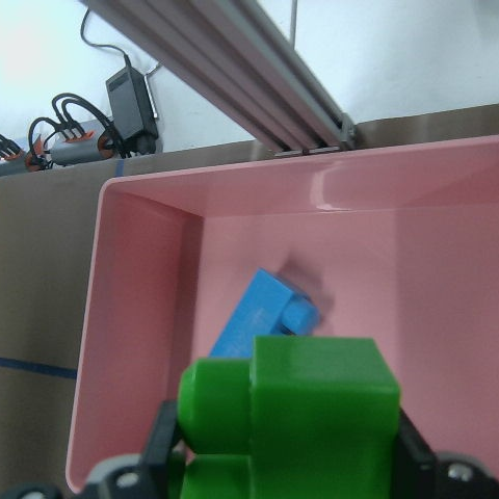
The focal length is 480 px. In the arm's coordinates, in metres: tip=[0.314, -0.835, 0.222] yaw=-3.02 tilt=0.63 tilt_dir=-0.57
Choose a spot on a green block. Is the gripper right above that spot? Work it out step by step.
Green block: pixel (292, 417)
Going straight down, the gripper lands at: (277, 423)
Error right in the image ≈ 0.025 m
Error up in the image ≈ 0.005 m
Image right, in the arm's axes = (cos(yaw), sin(yaw)) = (cos(-3.02), sin(-3.02)) = (-0.993, -0.121)
Image up, in the arm's axes = (-sin(yaw), cos(yaw)) = (0.121, -0.993)
Move = error right × image right + error up × image up = 0.025 × (-0.993, -0.121) + 0.005 × (0.121, -0.993) = (-0.024, -0.008) m
Target = tip + move = (0.314, -0.835) + (-0.024, -0.008) = (0.290, -0.843) m
Length of the move = √((-0.024)² + (-0.008)²) = 0.025 m
Lined up (within 0.02 m)? 0.025 ≥ 0.02, so no
